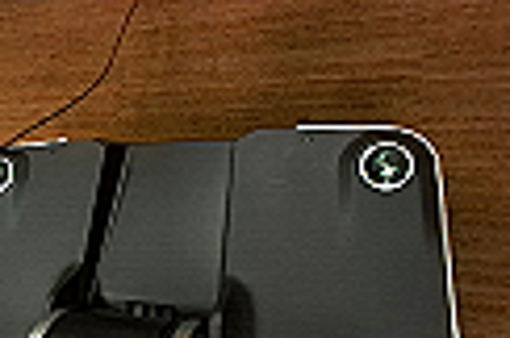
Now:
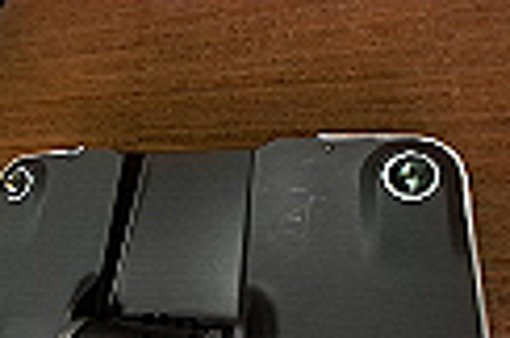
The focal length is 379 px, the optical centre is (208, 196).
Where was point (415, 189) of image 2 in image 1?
[391, 179]
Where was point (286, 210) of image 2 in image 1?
[265, 200]
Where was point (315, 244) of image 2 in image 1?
[293, 233]
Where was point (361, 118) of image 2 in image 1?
[345, 111]
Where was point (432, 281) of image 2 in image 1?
[405, 269]
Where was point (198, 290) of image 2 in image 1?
[179, 279]
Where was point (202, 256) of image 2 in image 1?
[183, 246]
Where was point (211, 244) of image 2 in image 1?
[192, 234]
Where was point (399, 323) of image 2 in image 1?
[372, 310]
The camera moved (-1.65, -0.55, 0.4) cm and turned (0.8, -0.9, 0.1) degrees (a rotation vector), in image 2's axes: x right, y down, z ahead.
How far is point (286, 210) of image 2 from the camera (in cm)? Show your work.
In image 1: (265, 200)
Lens distortion: small
Without the rotation = (265, 200) rotated by (-0.8, 0.9, -0.1) degrees = (271, 205)
Parallax in x = 271 - 286 = -15 px
Pixels from centre = 271 - 208 = 63 px
Depth = (focal length · move right - pixels from centre · move ahead) / parallax = (379 · (-1.65) - 63 · 0.4) / (-15) = (-625.35 - 25.2) / (-15) = -650.55 / (-15) = 43.4 cm
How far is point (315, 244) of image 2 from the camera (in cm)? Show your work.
In image 1: (293, 233)
Lens distortion: small
Without the rotation = (293, 233) rotated by (-0.8, 0.9, -0.1) degrees = (299, 238)
Parallax in x = 299 - 315 = -16 px
Pixels from centre = 299 - 208 = 91 px
Depth = (focal length · move right - pixels from centre · move ahead) / parallax = (379 · (-1.65) - 91 · 0.4) / (-16) = (-625.35 - 36.4) / (-16) = -661.75 / (-16) = 41.4 cm
